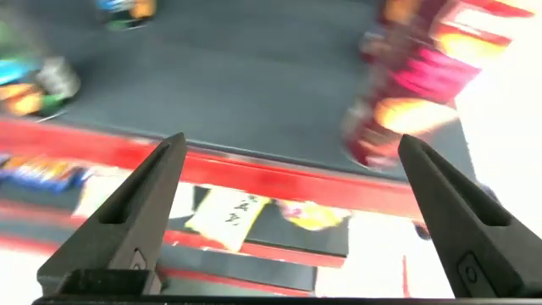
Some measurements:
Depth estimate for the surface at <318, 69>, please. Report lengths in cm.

About 33.9 cm.

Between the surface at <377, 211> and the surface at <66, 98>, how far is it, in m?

About 0.341 m.

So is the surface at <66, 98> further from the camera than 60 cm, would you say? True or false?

false

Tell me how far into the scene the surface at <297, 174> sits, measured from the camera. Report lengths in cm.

Its depth is about 26.9 cm.

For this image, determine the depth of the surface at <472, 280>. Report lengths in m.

I'd say 0.077 m.

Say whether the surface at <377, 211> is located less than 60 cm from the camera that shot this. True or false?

true

